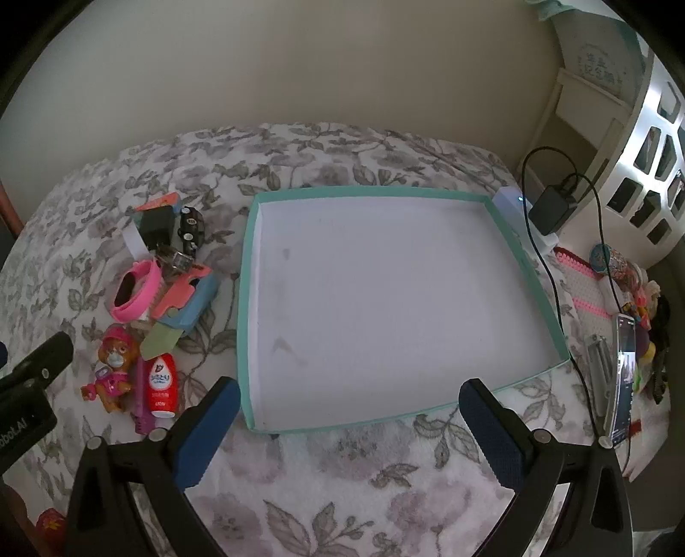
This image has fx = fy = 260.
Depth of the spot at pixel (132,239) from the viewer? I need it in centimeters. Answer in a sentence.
The range from the camera to the spot at pixel (132,239) is 20.5 cm.

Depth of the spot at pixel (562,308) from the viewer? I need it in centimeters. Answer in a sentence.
The range from the camera to the spot at pixel (562,308) is 25.6 cm.

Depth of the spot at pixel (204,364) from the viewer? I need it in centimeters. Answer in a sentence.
The range from the camera to the spot at pixel (204,364) is 19.6 cm.

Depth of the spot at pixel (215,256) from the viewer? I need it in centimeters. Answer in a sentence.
The range from the camera to the spot at pixel (215,256) is 25.1 cm.

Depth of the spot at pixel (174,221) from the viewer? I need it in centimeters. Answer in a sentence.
The range from the camera to the spot at pixel (174,221) is 26.5 cm.

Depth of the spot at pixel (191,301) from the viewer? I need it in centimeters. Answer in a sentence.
The range from the camera to the spot at pixel (191,301) is 20.1 cm.

